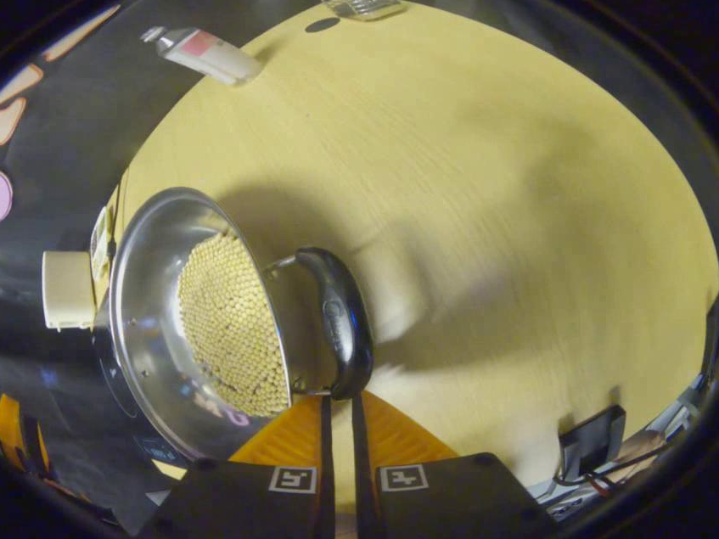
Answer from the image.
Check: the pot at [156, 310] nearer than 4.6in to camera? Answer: No
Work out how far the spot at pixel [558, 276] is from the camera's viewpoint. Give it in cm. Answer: Its depth is about 14.1cm.
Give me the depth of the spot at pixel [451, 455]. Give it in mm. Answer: The spot at pixel [451, 455] sits about 72mm away.
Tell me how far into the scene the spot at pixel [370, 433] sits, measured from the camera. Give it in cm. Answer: Close to 9.0cm.
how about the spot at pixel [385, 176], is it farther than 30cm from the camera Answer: No
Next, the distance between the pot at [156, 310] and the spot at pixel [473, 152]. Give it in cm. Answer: About 35.8cm apart.
